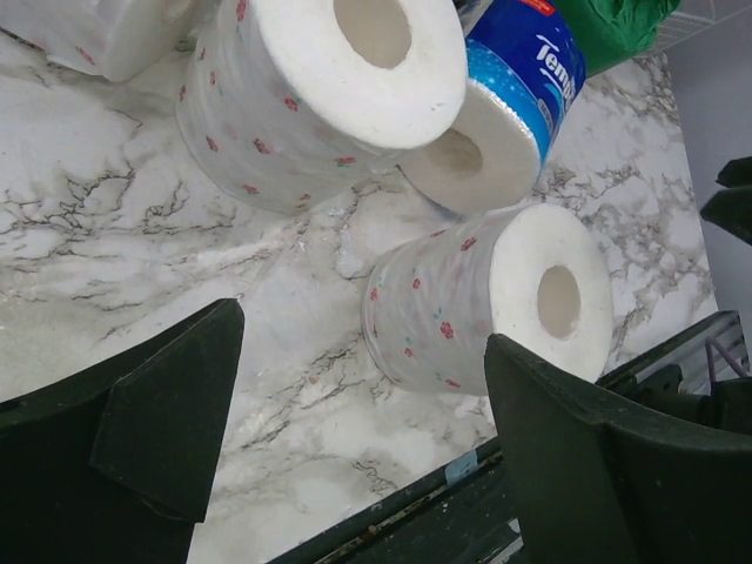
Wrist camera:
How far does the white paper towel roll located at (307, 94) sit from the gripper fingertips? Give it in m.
Estimated at 0.096 m.

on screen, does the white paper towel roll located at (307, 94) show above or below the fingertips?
The white paper towel roll located at (307, 94) appears above the fingertips in the photo.

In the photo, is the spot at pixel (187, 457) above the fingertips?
No.

